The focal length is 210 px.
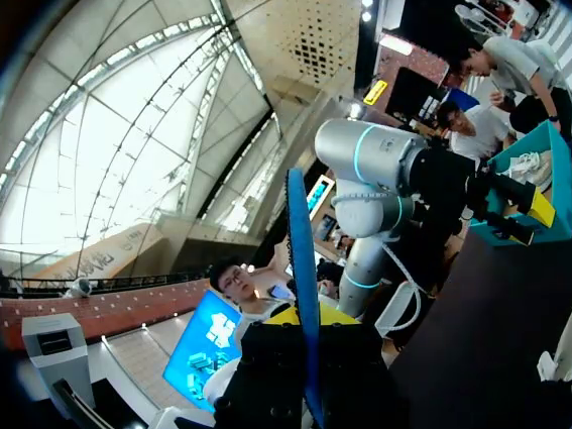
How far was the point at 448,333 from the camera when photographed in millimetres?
470

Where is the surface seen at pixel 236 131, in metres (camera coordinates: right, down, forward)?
(-1.447, -2.340, 5.625)

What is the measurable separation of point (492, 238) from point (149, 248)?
218.42 inches

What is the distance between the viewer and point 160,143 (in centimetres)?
390.5

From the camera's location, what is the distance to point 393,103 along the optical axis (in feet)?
17.105

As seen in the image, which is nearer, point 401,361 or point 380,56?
point 401,361

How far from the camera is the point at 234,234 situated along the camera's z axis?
695.0 cm

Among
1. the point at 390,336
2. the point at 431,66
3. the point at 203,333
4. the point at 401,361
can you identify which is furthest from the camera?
the point at 431,66

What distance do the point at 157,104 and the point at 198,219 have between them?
3.262 metres

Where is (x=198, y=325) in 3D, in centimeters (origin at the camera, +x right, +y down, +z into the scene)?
(-65.8, 78.0, 129.1)

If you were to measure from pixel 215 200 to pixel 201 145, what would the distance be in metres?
1.684

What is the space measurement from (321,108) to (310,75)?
3.872ft

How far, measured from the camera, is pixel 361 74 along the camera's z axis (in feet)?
17.426

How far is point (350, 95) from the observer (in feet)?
19.290

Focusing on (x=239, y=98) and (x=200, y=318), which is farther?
(x=239, y=98)

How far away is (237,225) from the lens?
7048mm

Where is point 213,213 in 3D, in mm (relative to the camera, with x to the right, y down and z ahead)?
(-2153, -44, 6039)

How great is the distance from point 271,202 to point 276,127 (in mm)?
2558

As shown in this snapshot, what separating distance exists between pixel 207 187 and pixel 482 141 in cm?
585.3

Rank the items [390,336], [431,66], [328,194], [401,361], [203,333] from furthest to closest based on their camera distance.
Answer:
[328,194] → [431,66] → [203,333] → [390,336] → [401,361]

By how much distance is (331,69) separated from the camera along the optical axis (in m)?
5.222

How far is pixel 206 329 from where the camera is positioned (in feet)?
4.186
